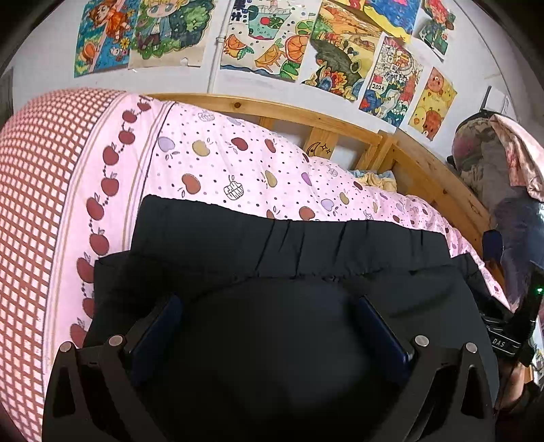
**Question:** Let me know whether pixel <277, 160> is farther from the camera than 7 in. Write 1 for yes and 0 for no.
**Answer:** 1

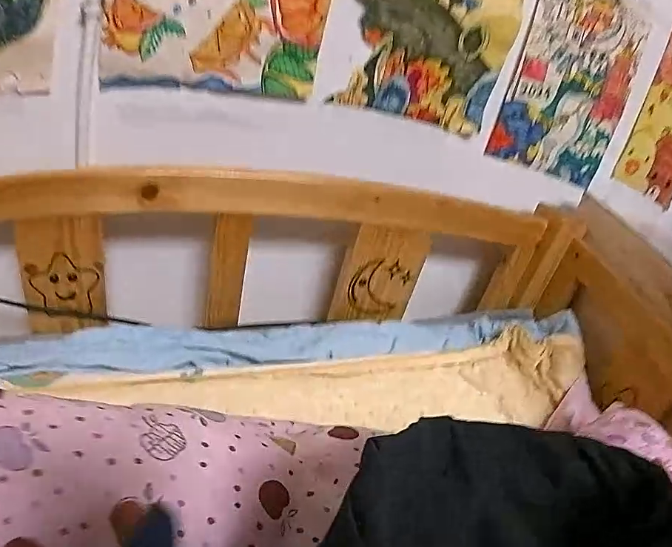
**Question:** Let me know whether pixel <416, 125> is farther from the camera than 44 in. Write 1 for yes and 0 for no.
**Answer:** 0

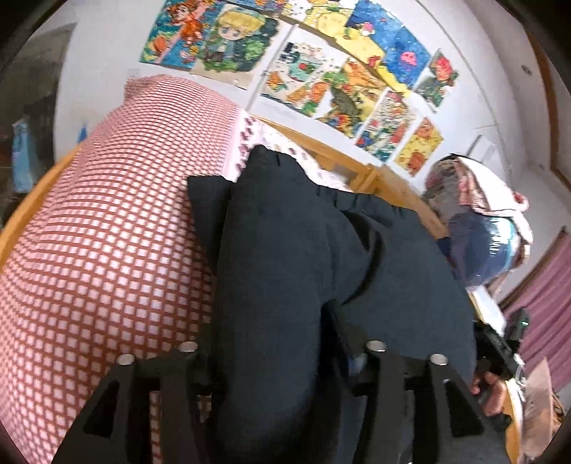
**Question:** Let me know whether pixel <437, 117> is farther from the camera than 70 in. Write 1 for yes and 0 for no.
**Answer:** 0

